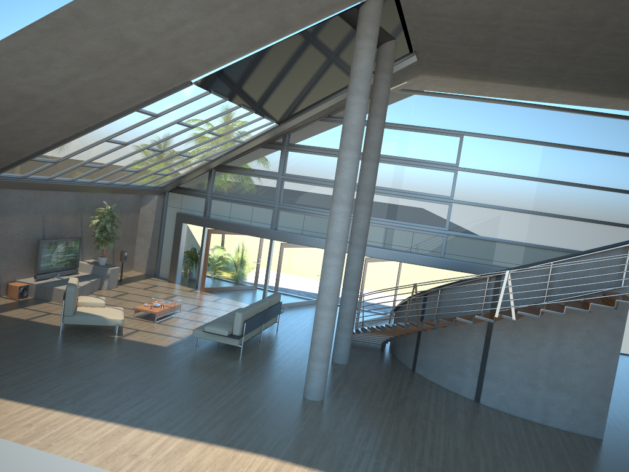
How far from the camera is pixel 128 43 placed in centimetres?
771

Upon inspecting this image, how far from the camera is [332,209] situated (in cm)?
935

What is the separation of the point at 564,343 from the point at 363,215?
453 cm

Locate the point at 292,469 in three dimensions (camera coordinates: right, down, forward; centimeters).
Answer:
(-29, 306, 714)

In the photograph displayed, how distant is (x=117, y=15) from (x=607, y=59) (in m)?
9.56

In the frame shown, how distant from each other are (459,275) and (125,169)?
21350 mm

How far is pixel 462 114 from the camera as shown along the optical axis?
14861 millimetres

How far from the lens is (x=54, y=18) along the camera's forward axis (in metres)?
6.53

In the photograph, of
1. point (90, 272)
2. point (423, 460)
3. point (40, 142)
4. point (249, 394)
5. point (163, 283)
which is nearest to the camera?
point (423, 460)

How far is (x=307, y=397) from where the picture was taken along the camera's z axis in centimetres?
959

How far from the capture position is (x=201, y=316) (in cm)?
1405

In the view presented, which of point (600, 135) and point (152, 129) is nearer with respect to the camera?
point (152, 129)

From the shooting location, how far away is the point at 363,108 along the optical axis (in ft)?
30.0

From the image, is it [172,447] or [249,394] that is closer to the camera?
[172,447]

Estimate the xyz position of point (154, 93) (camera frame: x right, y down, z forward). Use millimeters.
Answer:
(-2881, -2561, 9809)

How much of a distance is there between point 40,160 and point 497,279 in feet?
30.7

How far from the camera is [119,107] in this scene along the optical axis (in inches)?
390

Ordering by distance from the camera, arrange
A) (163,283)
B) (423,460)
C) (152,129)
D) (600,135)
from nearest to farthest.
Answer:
(423,460) → (152,129) → (600,135) → (163,283)

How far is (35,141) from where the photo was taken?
396 inches

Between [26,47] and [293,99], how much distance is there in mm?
6808

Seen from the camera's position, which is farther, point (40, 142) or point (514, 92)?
point (514, 92)

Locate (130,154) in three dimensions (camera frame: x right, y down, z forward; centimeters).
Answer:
(-429, -190, 1271)
